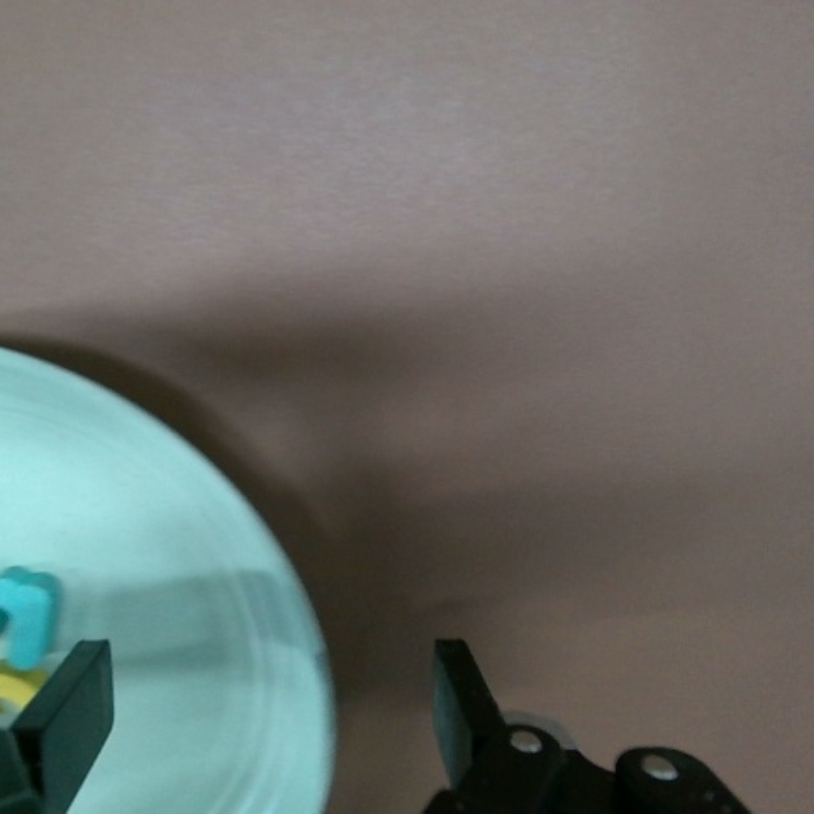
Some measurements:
> Point to the green plate, then give the depth in inches. (Use 'not visible' if it's out of view.)
x=105, y=494, 6.6 inches
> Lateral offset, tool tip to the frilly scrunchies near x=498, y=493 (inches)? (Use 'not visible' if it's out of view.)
not visible
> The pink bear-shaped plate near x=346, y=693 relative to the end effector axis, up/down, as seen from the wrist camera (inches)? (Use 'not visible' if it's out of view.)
not visible
